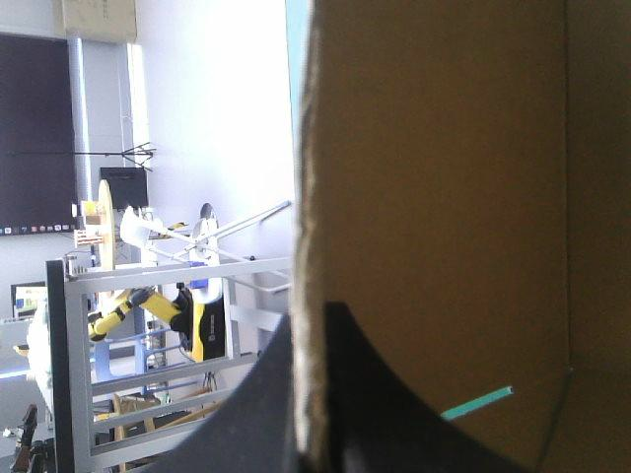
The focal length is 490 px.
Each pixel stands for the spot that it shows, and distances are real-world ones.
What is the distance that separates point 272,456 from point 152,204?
5.23 meters

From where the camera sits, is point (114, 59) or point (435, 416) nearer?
point (435, 416)

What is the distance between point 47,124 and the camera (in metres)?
4.91

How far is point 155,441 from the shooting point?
2321 millimetres

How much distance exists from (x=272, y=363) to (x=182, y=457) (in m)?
0.03

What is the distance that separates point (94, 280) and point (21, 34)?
3867mm

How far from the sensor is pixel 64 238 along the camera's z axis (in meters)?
4.91

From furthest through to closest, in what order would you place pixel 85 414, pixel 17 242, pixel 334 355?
pixel 17 242 → pixel 85 414 → pixel 334 355

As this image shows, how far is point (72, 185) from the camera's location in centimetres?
497.6

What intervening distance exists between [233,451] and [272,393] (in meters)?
0.02

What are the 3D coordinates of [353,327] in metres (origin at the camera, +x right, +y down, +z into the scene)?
(0.009, 0.024, 0.101)

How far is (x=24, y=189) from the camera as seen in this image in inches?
188.09

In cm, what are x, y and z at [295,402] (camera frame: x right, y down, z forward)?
(-0.3, 2.9, 7.6)

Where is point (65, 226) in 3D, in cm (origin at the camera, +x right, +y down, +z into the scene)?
(-246.3, 13.6, 492.1)

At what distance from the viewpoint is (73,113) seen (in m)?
5.05

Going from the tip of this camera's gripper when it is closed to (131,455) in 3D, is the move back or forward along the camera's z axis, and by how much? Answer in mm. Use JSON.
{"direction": "forward", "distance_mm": 2151}

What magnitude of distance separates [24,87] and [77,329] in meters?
3.62

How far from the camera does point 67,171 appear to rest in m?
4.96

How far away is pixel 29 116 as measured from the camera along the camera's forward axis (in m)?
4.84

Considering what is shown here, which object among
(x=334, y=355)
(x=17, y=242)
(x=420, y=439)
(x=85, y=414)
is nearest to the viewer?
(x=420, y=439)

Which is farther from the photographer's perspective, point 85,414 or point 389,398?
point 85,414

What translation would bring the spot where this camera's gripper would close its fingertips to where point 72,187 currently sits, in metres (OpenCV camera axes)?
(-2.422, -0.284, 4.854)

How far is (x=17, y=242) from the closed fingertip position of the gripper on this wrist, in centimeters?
540.5

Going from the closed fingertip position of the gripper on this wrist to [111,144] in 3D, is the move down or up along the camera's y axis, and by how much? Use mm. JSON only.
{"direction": "up", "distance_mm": 751}

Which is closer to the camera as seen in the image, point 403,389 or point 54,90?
point 403,389

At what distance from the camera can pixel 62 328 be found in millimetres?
2191
